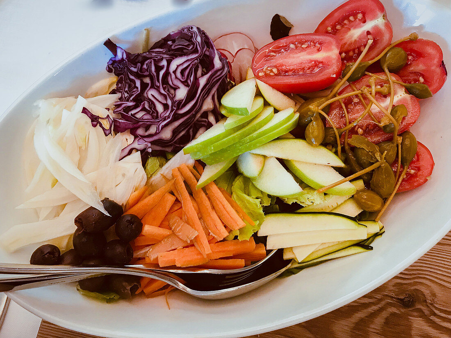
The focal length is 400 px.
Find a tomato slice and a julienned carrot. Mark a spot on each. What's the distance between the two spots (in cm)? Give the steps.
Tomato slice: pixel (299, 63), depth: about 27.1 cm
Julienned carrot: pixel (199, 258), depth: about 24.9 cm
Gap in the image plane: about 14.4 cm
Depth gap = 27.1 - 24.9 = 2.2 cm
Distance = sqrt(gap in the image plane^2 + depth gap^2) = sqrt(14.4^2 + 2.2^2) = 14.6 cm
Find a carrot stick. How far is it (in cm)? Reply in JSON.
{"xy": [191, 214], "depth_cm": 25.4}
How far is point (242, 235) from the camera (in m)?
0.253
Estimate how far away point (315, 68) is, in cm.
26.8
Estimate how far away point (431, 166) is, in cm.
25.8
